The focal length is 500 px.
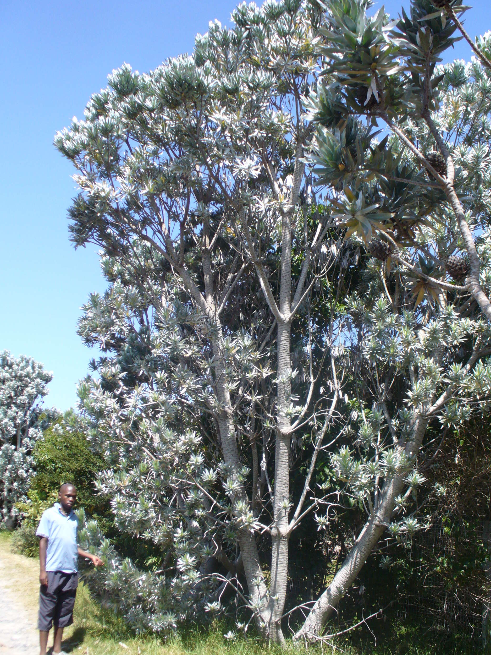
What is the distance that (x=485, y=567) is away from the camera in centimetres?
597

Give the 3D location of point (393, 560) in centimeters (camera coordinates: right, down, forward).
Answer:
(204, 319, 697)

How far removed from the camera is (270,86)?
6072mm

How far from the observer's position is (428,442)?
6.49 metres

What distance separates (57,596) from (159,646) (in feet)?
4.39

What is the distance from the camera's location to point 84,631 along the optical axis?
623 cm

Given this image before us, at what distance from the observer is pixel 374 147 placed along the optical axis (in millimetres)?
4584

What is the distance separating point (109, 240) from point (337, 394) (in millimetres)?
3858

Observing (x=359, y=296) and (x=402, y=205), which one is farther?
(x=359, y=296)

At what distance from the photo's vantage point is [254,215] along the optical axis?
6917 millimetres

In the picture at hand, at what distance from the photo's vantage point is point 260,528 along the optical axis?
681 cm

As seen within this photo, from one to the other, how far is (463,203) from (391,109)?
206cm

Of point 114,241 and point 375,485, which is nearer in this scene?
point 375,485

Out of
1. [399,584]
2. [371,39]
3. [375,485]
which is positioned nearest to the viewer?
[371,39]

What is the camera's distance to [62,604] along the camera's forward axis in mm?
5372

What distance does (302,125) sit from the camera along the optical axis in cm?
652

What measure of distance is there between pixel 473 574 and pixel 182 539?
3492mm

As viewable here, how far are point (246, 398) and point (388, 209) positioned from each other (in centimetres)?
332

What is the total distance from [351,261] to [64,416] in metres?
4.42

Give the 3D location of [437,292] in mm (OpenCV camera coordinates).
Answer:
(1825, -332, 4750)

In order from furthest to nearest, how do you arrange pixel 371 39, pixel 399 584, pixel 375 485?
1. pixel 399 584
2. pixel 375 485
3. pixel 371 39

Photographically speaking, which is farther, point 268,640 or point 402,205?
point 268,640

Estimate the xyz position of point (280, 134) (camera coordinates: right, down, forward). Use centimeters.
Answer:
(44, -244, 633)
